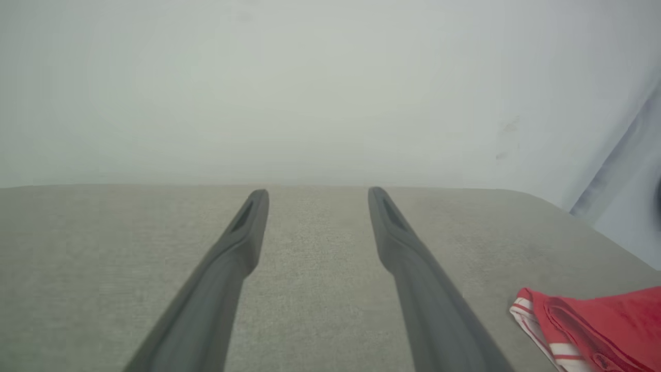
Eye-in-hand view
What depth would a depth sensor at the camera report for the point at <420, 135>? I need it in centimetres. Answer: 67.5 centimeters
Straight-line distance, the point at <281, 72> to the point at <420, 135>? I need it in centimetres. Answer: 38.7 centimeters
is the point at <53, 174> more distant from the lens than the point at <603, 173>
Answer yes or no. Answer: No
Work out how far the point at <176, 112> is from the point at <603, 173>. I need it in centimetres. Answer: 137.9 centimeters
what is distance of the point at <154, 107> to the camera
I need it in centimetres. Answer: 51.3 centimeters
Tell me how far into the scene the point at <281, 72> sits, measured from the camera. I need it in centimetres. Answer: 53.2 centimeters
